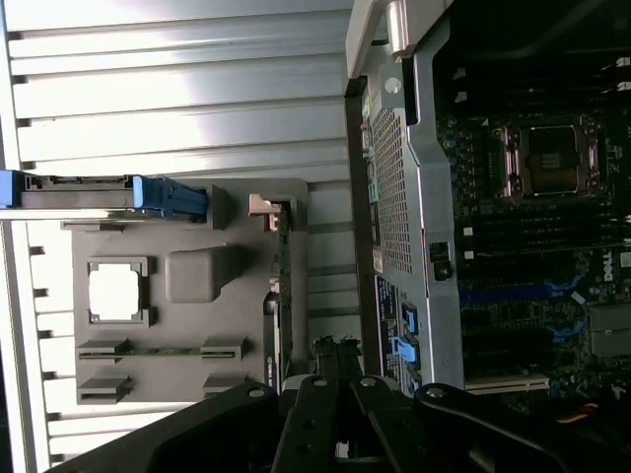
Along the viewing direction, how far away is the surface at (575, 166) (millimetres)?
Depth: 343 mm.

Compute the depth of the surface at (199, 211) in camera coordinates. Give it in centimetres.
Close to 30.7 cm.

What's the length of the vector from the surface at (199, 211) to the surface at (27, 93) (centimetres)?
~22.0 cm

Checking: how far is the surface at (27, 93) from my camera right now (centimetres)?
Approximately 36.0 cm.

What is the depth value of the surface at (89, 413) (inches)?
14.5 in or so.

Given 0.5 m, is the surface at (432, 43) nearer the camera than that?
yep

